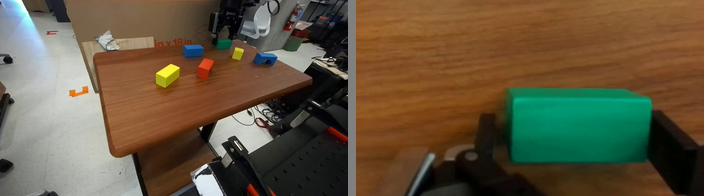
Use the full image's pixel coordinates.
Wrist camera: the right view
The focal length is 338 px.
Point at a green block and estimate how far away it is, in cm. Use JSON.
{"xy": [580, 128], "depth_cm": 14.0}
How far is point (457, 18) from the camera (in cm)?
15.8
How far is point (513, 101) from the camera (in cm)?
13.7
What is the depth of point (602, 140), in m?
0.14
